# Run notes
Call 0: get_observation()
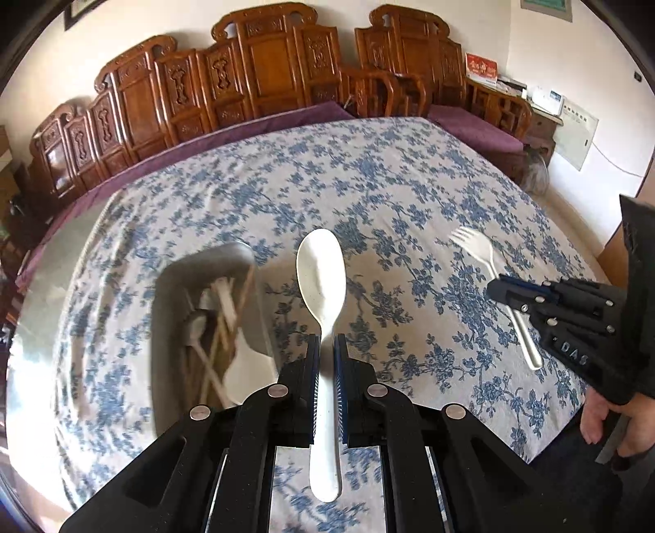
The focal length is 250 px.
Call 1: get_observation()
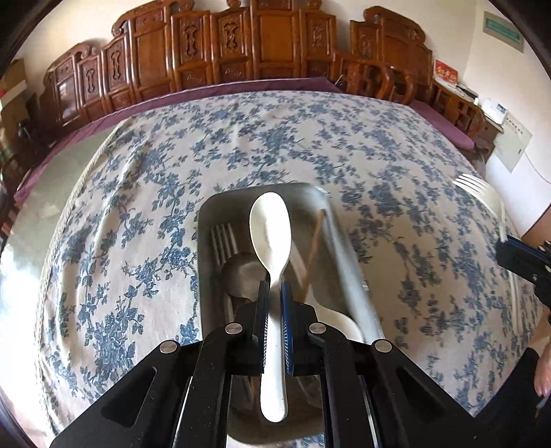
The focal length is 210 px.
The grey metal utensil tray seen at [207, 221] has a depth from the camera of 18.7 cm.
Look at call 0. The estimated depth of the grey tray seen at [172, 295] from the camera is 25.9 cm.
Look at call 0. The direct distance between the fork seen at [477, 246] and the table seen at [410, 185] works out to 25.8 cm.
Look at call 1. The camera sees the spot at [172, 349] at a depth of 6.5 cm.
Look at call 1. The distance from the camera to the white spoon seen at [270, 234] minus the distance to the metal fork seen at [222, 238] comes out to -6.4 cm.
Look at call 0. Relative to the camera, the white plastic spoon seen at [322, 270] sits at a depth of 15.3 cm.
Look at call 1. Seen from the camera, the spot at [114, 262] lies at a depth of 20.6 cm.
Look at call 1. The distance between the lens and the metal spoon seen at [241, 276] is 18.5 cm.
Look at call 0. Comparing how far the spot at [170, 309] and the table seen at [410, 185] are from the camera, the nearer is the spot at [170, 309].
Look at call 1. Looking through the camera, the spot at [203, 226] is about 17.9 cm away.
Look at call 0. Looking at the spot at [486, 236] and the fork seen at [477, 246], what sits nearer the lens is the fork seen at [477, 246].
